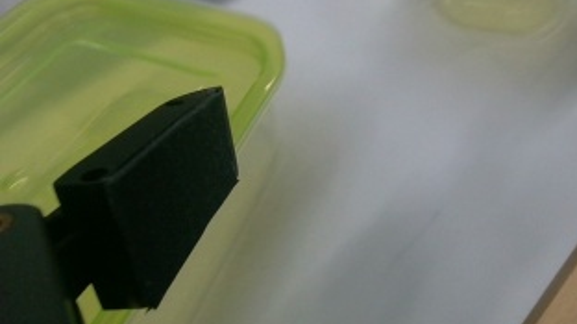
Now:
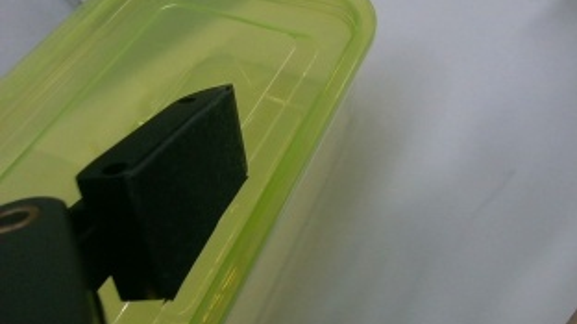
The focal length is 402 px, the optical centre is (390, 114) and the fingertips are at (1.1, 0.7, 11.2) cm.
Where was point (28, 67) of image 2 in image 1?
out of view
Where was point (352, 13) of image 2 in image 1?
[263, 50]
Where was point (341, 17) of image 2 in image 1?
[252, 54]
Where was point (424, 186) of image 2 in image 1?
[347, 227]
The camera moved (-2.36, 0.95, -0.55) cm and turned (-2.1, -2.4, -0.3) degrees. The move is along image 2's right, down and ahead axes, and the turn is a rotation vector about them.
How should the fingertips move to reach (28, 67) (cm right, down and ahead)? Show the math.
In image 1: out of view, so can't triangulate
Estimated depth ≈ 13.9 cm
Right of the camera ≈ -12.7 cm
Down from the camera ≈ -1.6 cm
Offset = (right, down, depth) − fingertips = (-12.7, -1.6, 13.9) − (1.1, 0.7, 11.2) = (-13.8, -2.3, 2.7) cm
Between the fingers? no
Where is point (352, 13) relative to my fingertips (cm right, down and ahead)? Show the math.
In image 1: (263, 50)
Lens distortion: small
Corrected for the turn = (263, 50) rotated by (2.1, 2.4, 0.3) degrees = (281, 35)
Disparity in x = 281 − 352 = -71 px
Pixels from centre = 281 − 390 = -109 px
Depth = (focal length × move right − pixels from centre × move ahead) / disparity = (402 × (-2.36) − (-109) × (-0.55)) / (-71) = (-948.72 − 59.95) / (-71) = -1008.67 / (-71) = 14.2 cm
Right of the camera = (x − centre x) × depth / focal length = (352 − 390) × 14.2 / 402 = -1.3 cm
Down from the camera = (y − centre y) × depth / focal length = (13 − 114) × 14.2 / 402 = -3.6 cm
Offset = (right, down, depth) − fingertips = (-1.3, -3.6, 14.2) − (1.1, 0.7, 11.2) = (-2.4, -4.3, 3.0) cm
Between the fingers? no
